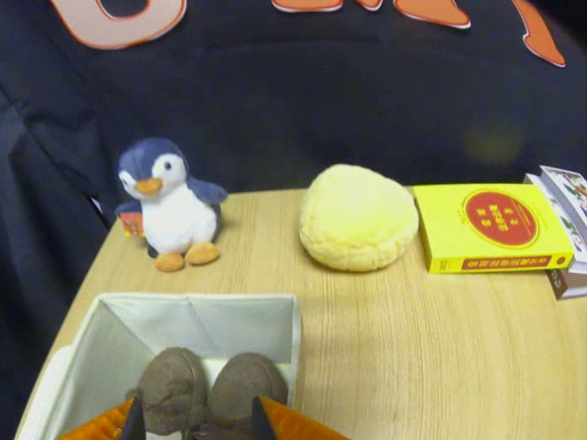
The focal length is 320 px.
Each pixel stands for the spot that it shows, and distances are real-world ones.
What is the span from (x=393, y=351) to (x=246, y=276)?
0.834ft

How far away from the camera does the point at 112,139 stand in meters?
0.74

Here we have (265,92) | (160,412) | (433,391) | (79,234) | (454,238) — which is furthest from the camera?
(79,234)

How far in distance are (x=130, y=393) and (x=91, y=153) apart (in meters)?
0.76

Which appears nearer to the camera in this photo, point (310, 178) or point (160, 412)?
point (160, 412)

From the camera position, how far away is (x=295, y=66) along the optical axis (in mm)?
543

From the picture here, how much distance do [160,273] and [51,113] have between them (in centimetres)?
60.4

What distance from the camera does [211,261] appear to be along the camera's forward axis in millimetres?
523

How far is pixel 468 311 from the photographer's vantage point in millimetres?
402

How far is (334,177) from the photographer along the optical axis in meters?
0.49

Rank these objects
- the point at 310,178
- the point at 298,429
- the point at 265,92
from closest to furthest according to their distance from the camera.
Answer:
1. the point at 298,429
2. the point at 265,92
3. the point at 310,178

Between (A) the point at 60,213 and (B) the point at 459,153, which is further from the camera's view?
(A) the point at 60,213

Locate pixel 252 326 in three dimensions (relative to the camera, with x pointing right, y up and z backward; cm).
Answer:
(-3.4, -11.2, -28.2)

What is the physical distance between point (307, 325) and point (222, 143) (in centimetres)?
48.5

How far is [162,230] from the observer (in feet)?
1.56

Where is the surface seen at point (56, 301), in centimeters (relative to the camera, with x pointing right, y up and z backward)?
(-67.0, -25.2, -72.2)

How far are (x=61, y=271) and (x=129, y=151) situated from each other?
24.93 inches

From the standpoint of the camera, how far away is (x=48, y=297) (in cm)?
70.2

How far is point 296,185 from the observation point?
2.412ft

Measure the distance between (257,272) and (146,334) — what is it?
22.2 cm

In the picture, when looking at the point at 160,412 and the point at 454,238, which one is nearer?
the point at 160,412

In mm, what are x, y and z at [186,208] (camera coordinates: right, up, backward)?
(-160, 23, -476)

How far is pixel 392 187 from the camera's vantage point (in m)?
0.46
